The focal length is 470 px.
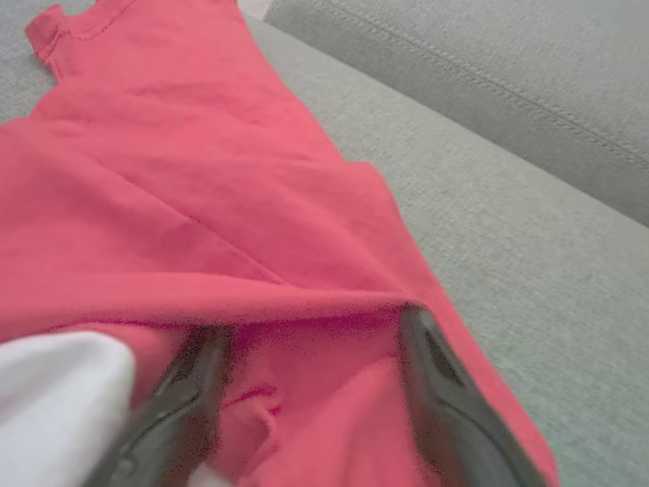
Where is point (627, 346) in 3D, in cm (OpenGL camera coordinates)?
(11.0, -3.7, -17.0)

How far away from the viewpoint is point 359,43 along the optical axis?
43.7 cm

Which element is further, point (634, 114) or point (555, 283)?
point (634, 114)

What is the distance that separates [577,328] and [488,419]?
115 mm

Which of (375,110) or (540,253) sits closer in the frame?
(540,253)

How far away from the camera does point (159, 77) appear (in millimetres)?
200

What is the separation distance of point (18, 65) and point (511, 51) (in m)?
0.364

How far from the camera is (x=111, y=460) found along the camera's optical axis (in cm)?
6.7

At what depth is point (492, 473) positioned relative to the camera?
6.7cm

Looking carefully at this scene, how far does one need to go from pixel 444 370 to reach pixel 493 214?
0.454 feet

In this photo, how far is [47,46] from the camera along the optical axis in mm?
220

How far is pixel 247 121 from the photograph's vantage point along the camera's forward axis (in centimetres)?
19.0

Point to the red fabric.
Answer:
(173, 171)

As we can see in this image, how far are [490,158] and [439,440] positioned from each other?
7.88 inches

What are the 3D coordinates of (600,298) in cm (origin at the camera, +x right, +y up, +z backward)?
(10.8, -2.2, -18.7)

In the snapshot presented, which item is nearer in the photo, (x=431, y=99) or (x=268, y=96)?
(x=268, y=96)

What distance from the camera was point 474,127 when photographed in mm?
406

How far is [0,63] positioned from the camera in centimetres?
22.2

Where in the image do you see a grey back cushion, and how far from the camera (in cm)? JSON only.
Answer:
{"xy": [556, 48], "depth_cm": 42.0}
